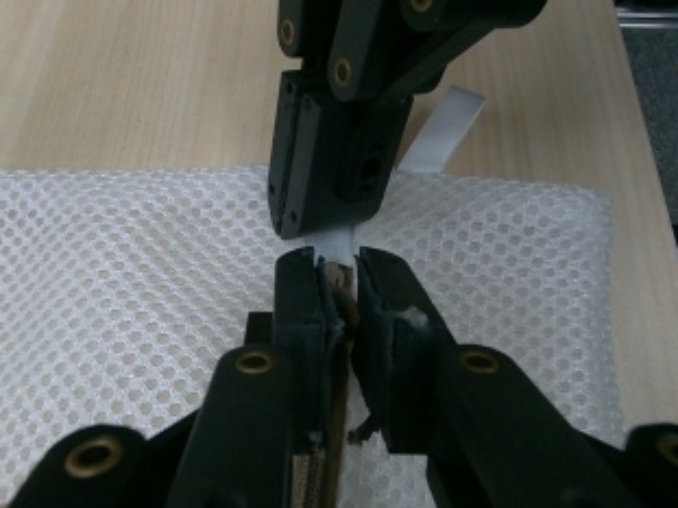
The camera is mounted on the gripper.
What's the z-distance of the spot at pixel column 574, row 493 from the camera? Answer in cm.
4.7 centimetres.
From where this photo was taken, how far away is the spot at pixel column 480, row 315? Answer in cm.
11.4 centimetres.
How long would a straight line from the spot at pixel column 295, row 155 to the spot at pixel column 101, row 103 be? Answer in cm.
8.1 centimetres.
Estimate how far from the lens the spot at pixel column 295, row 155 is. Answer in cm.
10.1 centimetres.
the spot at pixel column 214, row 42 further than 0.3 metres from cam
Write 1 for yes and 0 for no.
0
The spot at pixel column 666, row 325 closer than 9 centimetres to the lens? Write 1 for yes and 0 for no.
0
